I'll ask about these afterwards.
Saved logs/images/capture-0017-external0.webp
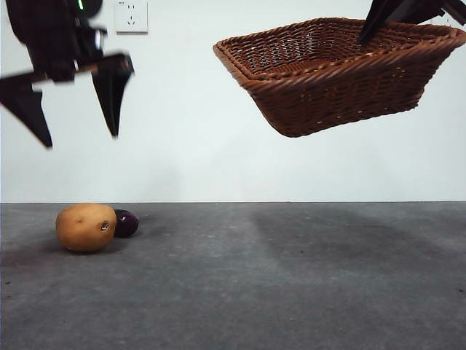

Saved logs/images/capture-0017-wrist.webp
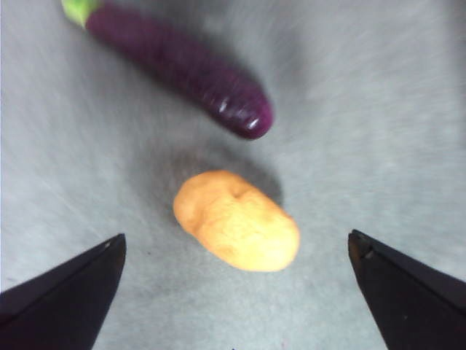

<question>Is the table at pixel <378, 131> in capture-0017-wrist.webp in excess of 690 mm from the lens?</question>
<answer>no</answer>
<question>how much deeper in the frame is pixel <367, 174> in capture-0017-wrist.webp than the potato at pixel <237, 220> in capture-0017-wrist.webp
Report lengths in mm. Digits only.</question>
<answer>74</answer>
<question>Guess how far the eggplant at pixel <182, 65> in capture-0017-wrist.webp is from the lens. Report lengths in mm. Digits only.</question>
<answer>225</answer>
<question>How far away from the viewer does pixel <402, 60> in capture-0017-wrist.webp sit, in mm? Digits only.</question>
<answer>285</answer>
